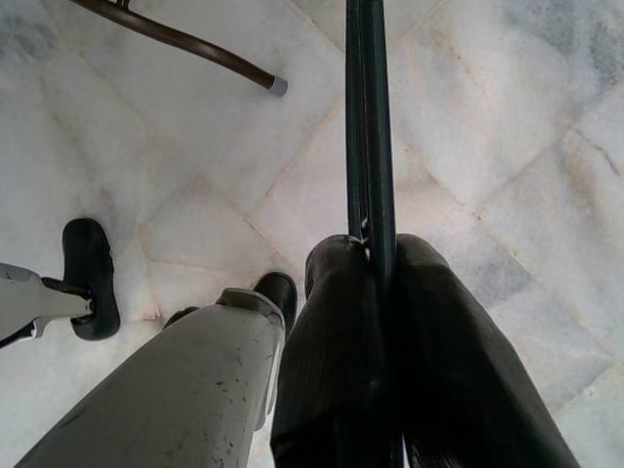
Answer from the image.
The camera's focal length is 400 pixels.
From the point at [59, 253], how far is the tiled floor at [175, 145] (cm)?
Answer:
25.1
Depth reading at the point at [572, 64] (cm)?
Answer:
60.6
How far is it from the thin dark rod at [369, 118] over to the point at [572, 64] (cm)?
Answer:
68.7
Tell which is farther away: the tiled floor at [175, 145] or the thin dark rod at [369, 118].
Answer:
tiled floor
